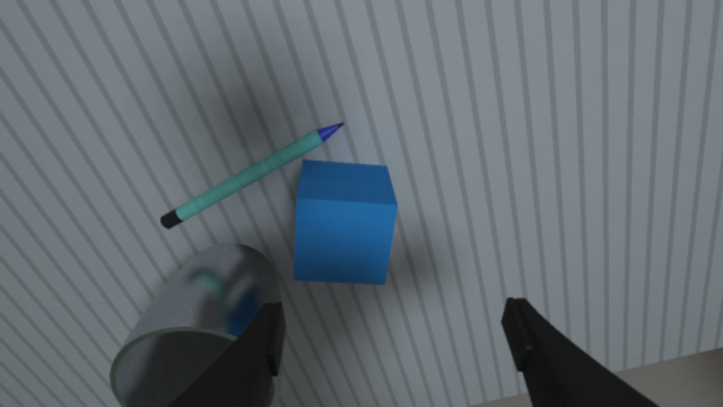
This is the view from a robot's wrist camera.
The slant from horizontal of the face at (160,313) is 88°.
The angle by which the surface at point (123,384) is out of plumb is 1°.
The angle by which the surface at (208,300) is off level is 87°.
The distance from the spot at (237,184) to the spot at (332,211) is 3.1in.
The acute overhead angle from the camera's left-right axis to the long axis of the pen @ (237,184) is 29°.
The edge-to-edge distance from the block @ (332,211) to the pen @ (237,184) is 0.2in.
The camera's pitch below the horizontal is 62°.
